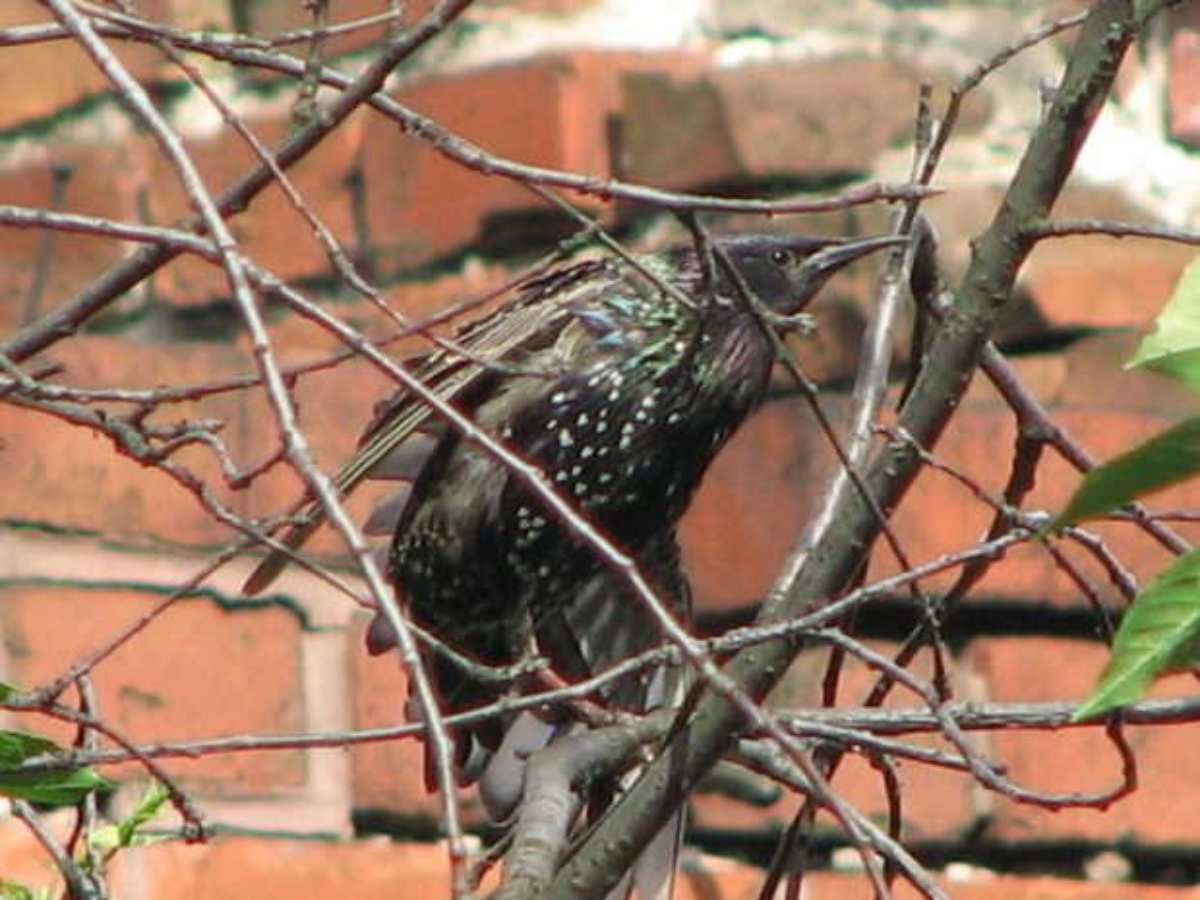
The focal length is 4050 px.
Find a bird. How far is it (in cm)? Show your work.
Pixel: (599, 448)
Endpoints: (430, 674), (744, 233)
Size in the image = √((744 − 430)² + (674 − 233)²) = 541 px
Real size ≈ 14.0 cm
Depth = focal length × real size ÷ size in the image = 4050 × 14.0 ÷ 541 = 104.8 cm
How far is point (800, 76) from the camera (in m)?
0.994
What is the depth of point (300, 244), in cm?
101.1
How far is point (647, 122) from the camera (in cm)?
99.3
